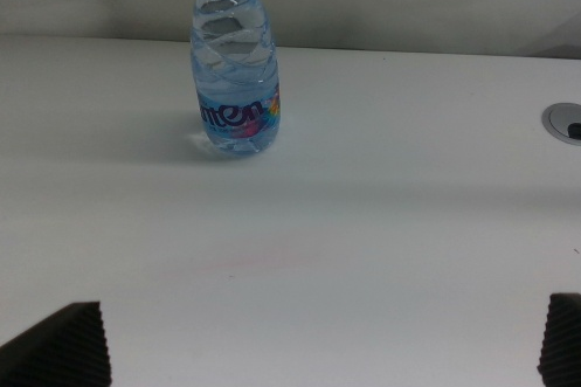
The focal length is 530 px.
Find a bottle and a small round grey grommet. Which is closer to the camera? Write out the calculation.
Bottle: at (234, 59), depth ≈ 38.0 cm
Small round grey grommet: at (574, 124), depth ≈ 47.4 cm
Comparison: 38.0 < 47.4
Closer: bottle
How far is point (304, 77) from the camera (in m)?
0.516
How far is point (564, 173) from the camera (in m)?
0.437
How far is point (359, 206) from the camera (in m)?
0.413
